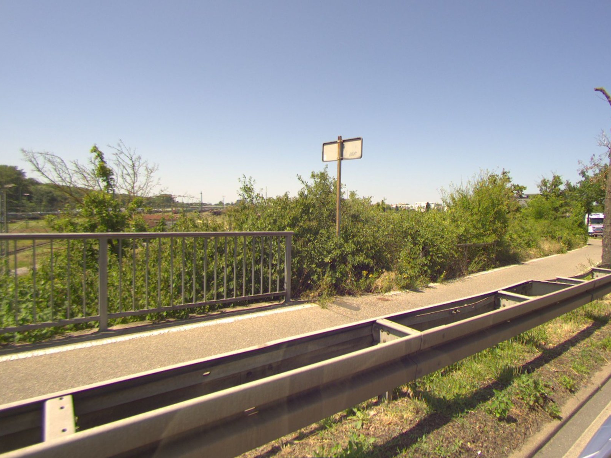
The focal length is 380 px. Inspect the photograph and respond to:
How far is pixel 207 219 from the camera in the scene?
644 centimetres

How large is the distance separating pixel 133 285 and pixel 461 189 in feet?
32.4

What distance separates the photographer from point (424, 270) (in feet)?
26.8

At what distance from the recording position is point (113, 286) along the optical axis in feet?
15.0

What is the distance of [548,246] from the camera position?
16.5 meters

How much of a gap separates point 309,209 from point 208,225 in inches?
74.2

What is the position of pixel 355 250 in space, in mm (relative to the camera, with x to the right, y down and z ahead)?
(929, 392, 6967)

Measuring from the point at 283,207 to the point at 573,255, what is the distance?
15327mm

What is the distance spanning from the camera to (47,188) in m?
8.51

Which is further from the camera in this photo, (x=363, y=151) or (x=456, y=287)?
(x=456, y=287)

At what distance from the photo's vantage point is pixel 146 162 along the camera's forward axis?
36.8ft

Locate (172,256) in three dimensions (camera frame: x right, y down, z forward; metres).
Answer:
(-1.95, 0.39, 5.68)

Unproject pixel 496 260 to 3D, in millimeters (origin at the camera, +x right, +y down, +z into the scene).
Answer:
(5825, 936, 11302)

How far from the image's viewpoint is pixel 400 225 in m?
7.82

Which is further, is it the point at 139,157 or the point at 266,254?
the point at 139,157

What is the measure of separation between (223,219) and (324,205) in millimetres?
2109

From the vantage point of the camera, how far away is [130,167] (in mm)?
10745

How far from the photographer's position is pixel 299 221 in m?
6.71

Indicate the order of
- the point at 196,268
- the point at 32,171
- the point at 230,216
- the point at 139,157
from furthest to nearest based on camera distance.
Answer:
the point at 139,157, the point at 32,171, the point at 230,216, the point at 196,268

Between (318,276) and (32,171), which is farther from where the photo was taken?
(32,171)

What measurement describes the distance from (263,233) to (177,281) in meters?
1.23

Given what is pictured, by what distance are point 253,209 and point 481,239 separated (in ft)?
24.6

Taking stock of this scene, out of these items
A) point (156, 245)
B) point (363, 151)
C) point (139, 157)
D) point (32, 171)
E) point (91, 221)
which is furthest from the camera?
point (139, 157)
